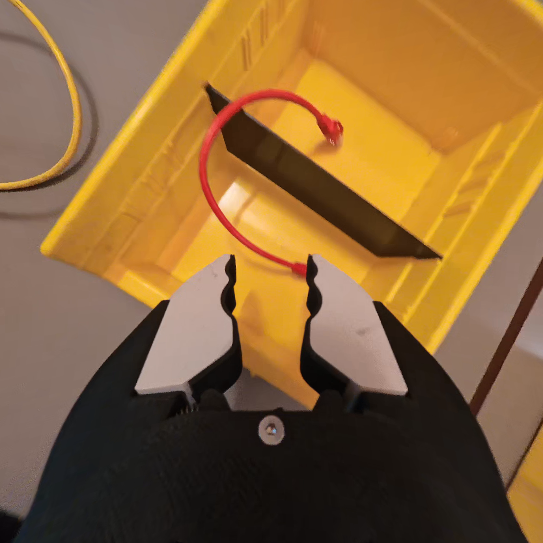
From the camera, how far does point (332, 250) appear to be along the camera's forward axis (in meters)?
0.231

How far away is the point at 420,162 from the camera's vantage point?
23.8 centimetres

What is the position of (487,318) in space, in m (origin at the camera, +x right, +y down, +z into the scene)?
(0.238, 0.052, 0.252)

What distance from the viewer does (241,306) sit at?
0.745ft

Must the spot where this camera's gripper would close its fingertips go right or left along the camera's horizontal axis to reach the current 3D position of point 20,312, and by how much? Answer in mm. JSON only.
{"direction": "left", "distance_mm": 234}

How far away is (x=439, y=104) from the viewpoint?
0.205 m

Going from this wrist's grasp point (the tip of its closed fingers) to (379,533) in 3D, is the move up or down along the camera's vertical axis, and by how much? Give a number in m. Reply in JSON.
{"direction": "down", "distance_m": 0.051}

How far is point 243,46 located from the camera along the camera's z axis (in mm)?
157

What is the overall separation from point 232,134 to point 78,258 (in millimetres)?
141

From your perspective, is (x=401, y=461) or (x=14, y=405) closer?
(x=401, y=461)

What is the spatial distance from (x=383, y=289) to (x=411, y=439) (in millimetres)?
158

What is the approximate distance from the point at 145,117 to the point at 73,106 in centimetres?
13.6

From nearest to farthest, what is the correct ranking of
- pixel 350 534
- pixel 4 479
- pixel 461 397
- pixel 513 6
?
pixel 350 534 → pixel 461 397 → pixel 513 6 → pixel 4 479

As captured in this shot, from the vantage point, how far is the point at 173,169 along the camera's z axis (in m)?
0.166

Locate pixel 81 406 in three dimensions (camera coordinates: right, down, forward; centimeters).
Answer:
(-4.8, 3.4, 5.8)

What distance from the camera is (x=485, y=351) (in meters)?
0.252

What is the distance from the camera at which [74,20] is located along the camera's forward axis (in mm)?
212

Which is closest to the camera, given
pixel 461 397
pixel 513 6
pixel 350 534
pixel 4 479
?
pixel 350 534

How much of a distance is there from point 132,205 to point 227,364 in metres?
0.135

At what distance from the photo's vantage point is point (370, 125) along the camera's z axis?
23.3cm

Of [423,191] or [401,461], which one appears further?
[423,191]

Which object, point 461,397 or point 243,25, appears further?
point 243,25

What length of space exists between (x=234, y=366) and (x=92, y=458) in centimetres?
3.7

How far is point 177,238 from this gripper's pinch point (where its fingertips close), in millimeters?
121

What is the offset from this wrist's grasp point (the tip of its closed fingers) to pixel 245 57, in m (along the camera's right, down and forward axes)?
(-0.019, -0.148, 0.021)

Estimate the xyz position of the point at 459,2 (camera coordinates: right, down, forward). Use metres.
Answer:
(0.124, -0.178, 0.150)

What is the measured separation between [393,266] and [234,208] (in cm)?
15.6
